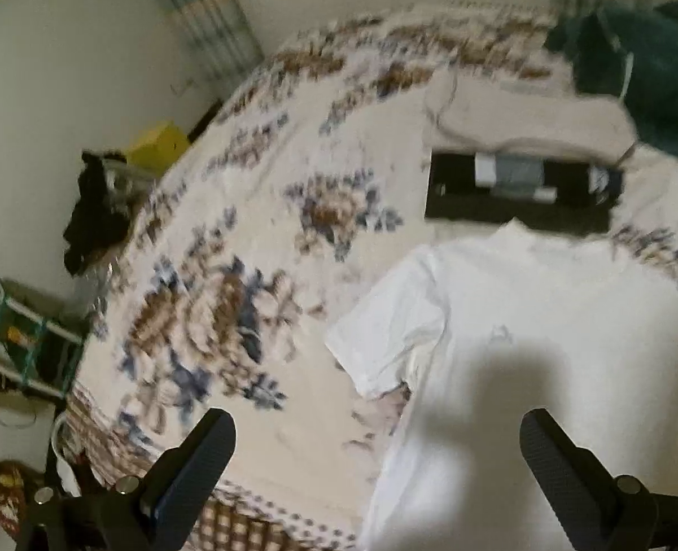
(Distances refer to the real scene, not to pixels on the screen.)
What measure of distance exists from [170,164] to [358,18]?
2.511 feet

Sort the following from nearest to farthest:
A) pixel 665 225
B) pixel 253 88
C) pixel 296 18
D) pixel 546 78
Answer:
pixel 665 225, pixel 546 78, pixel 253 88, pixel 296 18

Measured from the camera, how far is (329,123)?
0.486 metres

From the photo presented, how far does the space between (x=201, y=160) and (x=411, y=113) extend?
357mm

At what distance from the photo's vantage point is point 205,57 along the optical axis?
1.164 meters

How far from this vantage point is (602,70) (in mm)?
346

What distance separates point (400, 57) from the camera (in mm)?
551

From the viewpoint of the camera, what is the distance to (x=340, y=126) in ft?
1.555

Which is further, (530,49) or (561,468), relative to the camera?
(530,49)

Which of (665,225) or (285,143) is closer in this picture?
(665,225)

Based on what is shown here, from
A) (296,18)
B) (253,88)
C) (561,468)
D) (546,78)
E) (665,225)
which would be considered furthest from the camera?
(296,18)

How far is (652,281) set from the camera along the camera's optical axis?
0.239 meters

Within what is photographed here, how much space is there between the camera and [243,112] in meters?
0.603

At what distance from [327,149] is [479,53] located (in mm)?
357

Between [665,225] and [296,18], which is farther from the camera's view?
[296,18]

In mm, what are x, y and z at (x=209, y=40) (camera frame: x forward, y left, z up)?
(1087, 539, 942)

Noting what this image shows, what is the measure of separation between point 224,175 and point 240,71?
102.4 centimetres

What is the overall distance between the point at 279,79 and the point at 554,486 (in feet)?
2.502

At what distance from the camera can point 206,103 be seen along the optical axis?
4.504ft

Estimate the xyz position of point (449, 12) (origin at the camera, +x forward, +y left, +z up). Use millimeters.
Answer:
(649, -248, 667)

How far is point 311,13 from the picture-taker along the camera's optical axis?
993 mm

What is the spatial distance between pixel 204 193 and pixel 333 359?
1.124 ft

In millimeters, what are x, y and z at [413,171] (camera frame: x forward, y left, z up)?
(389, -85, 123)
